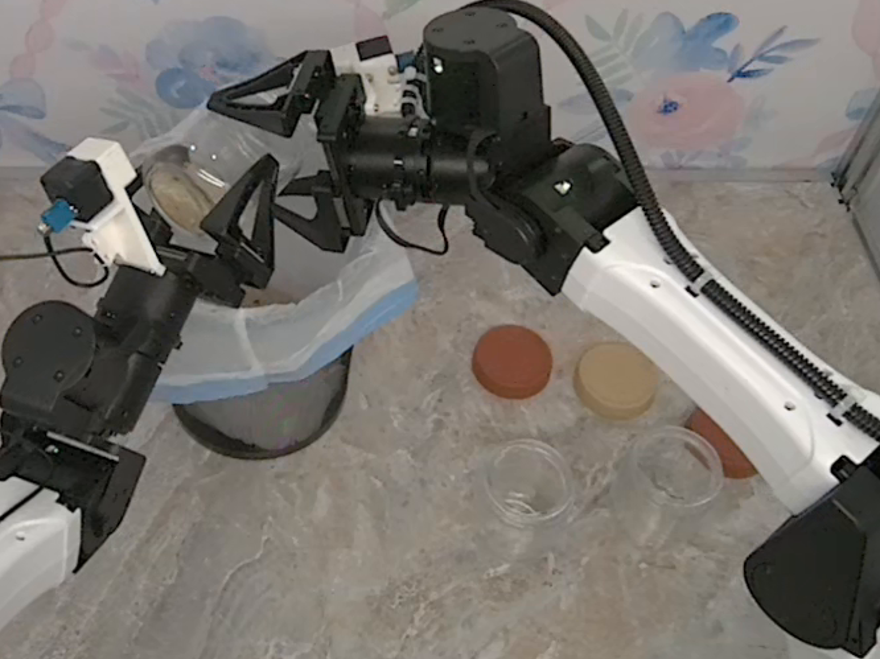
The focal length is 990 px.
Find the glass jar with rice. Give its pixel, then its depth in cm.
(521, 480), 95.9 cm
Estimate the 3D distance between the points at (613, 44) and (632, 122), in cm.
12.1
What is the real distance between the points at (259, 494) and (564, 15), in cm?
61.6
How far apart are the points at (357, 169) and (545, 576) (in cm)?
46.8
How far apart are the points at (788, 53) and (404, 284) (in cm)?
60.5
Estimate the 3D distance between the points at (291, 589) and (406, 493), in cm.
14.7
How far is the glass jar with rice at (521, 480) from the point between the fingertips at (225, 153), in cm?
46.6
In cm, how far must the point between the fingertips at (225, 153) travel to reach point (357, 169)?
10.1
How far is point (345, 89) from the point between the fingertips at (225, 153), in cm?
10.2
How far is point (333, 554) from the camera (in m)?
0.927
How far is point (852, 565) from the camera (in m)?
0.487
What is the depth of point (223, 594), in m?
0.901
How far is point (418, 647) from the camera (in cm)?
87.1
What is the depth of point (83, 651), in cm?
87.0
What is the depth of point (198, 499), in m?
0.962
